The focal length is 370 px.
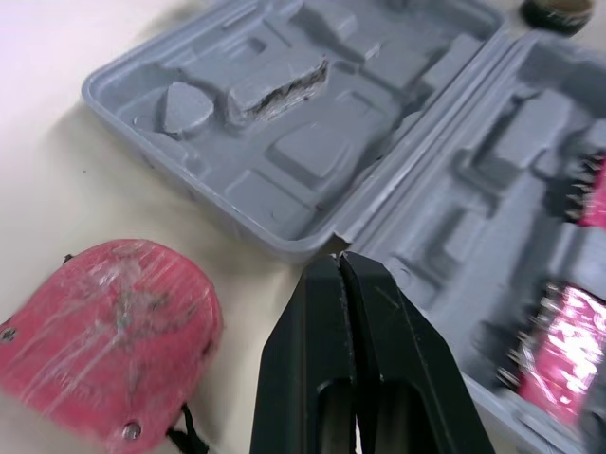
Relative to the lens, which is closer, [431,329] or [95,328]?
[431,329]

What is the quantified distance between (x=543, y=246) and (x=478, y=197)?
3.2 centimetres

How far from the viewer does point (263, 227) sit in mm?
150

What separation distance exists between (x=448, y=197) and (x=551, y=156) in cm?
6.2

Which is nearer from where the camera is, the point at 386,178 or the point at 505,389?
the point at 505,389

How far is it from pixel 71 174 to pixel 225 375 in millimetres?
108

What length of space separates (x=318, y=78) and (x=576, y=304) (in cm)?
15.3

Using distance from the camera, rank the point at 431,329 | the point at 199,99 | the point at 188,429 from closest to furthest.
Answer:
the point at 431,329 < the point at 188,429 < the point at 199,99

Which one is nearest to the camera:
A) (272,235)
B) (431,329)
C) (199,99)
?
(431,329)

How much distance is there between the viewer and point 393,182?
0.153 metres

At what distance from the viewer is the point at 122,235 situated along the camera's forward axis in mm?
146

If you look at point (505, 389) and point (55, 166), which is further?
point (55, 166)

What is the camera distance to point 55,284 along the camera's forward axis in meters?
0.123

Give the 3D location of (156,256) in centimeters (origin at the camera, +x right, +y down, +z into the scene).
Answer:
(-5.1, 1.0, 13.0)

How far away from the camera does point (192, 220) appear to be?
15.1 cm

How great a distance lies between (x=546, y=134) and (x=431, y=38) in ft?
0.291

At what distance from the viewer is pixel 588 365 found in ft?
0.398

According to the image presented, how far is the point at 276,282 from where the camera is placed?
139 millimetres

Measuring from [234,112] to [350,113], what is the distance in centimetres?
5.7

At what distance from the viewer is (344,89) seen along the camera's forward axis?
0.637ft

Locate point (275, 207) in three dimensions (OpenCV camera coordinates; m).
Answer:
(-0.011, -0.008, 0.155)

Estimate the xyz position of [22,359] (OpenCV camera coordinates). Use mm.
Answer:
(-83, 39, 109)

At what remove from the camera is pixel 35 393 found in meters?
0.104
